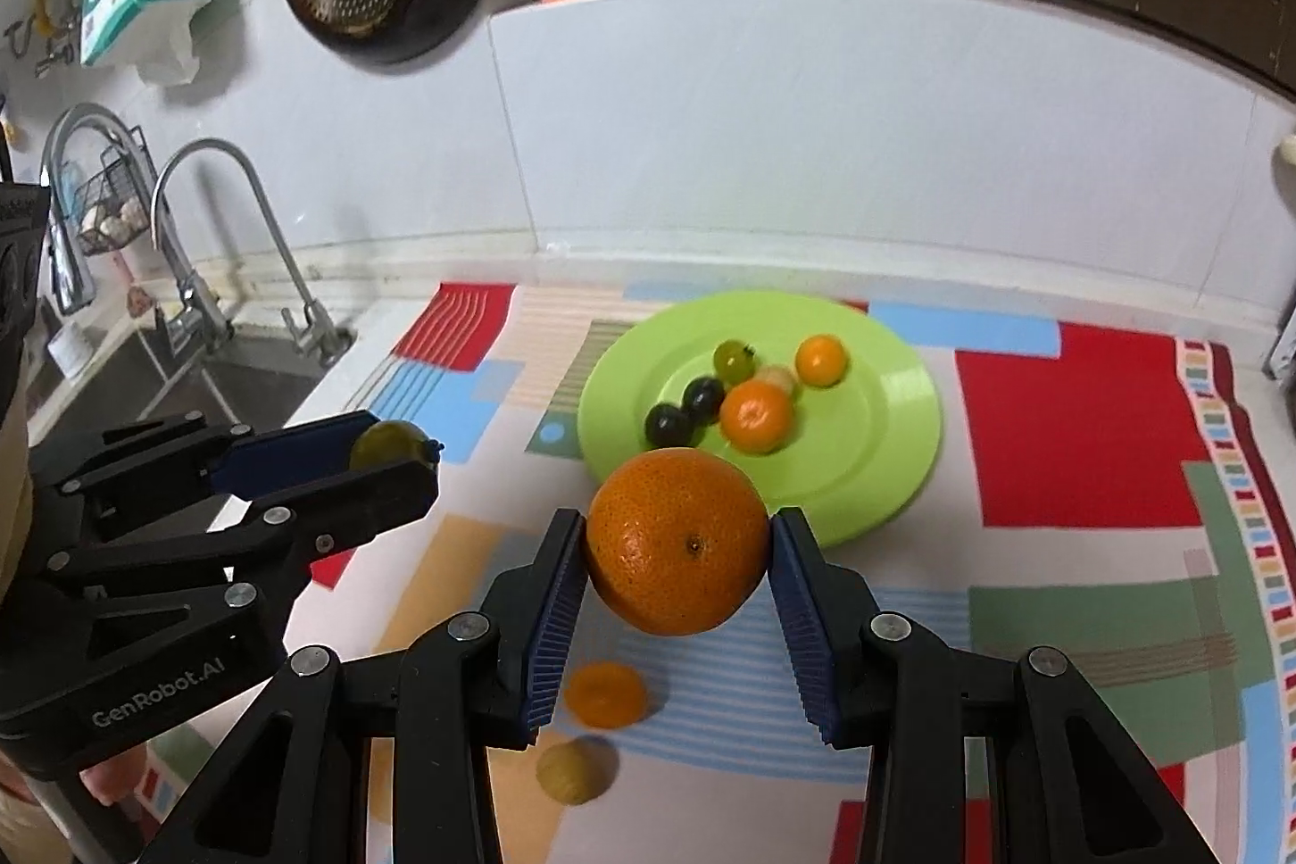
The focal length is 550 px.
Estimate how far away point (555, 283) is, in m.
0.447
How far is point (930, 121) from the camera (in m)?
0.305
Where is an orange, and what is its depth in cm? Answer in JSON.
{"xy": [677, 527], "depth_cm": 10.3}
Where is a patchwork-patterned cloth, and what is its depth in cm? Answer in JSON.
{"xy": [1098, 508], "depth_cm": 24.8}
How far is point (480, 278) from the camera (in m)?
0.465
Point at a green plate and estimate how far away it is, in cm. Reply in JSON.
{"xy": [859, 452], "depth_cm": 29.7}
